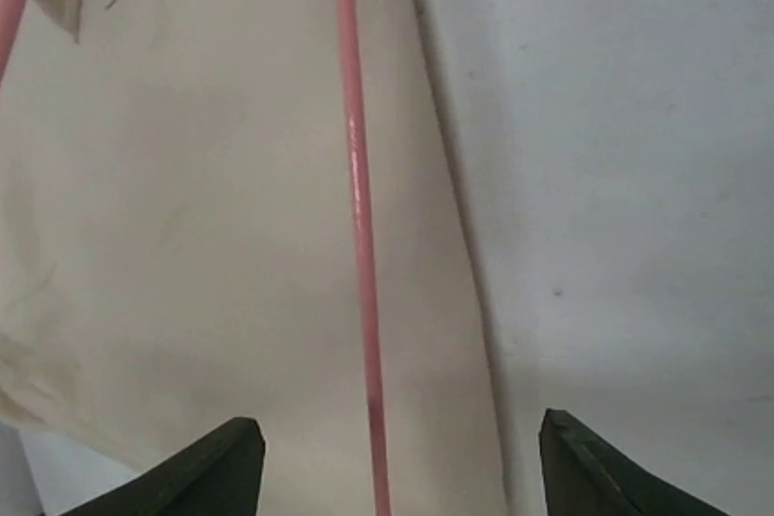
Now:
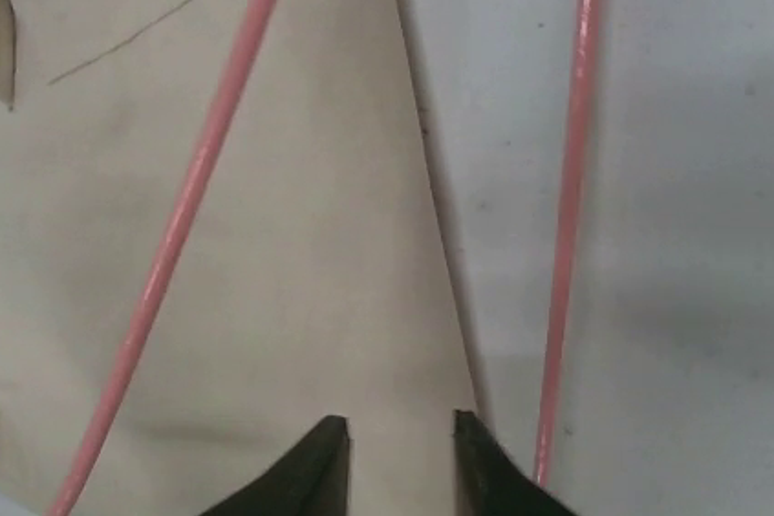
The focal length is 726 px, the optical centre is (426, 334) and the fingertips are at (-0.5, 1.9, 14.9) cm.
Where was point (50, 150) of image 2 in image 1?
[108, 77]
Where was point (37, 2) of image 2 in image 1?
out of view
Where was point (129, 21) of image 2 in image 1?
out of view
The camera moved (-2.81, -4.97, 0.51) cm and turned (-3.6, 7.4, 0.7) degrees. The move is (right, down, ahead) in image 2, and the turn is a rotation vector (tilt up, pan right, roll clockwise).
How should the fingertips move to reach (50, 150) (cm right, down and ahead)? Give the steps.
Match in image 1: (108, 77)
Lens distortion: small
Corrected for the turn = (108, 77) rotated by (3.6, -7.4, -0.7) degrees = (-25, 9)
Shift in y = 9 − 150 = -141 px
Pixels from centre = 9 − 334 = -325 px
Depth = (focal length × move down − pixels from centre × move ahead) / shift = (726 × (-4.97) − (-325) × 0.51) / (-141) = (-3608.22 − (-165.75)) / (-141) = -3442.47 / (-141) = 24.4 cm
Right of the camera ≈ -12.8 cm
Down from the camera ≈ -6.2 cm
Offset = (right, down, depth) − fingertips = (-12.8, -6.2, 24.4) − (-0.5, 1.9, 14.9) = (-12.3, -8.1, 9.5) cm
Between the fingers? no
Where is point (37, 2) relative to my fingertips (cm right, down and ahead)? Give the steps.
Match in image 1: out of view, so can't triangulate
Depth ≈ 20.9 cm
Right of the camera ≈ -11.4 cm
Down from the camera ≈ -9.7 cm
Offset = (right, down, depth) − fingertips = (-11.4, -9.7, 20.9) − (-0.5, 1.9, 14.9) = (-10.9, -11.6, 6.0) cm
Between the fingers? no
